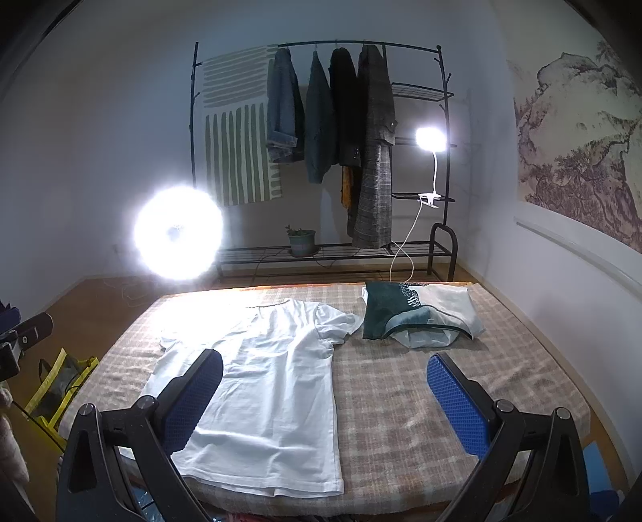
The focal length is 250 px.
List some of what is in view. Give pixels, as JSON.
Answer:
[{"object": "landscape mural", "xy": [582, 141]}]

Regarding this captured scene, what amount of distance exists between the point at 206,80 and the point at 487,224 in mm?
1808

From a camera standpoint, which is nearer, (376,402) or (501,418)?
(501,418)

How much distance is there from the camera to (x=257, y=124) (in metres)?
1.01

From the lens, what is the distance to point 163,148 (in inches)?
51.27

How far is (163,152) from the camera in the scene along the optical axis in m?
1.31

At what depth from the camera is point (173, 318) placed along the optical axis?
0.64m

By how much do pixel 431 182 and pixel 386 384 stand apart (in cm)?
145.1

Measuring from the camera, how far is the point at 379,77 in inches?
30.45

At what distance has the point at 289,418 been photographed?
0.33 m

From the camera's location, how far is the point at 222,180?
1.12 metres

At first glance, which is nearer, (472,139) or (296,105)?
(296,105)

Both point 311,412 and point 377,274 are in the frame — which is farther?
point 377,274

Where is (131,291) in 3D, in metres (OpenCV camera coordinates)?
(-1.395, 0.093, 1.429)

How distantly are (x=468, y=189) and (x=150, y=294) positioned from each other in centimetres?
229.1

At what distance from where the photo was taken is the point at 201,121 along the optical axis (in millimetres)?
993

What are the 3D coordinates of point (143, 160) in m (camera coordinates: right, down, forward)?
(-1.333, -0.874, 1.337)

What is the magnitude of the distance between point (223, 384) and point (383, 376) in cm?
29.2
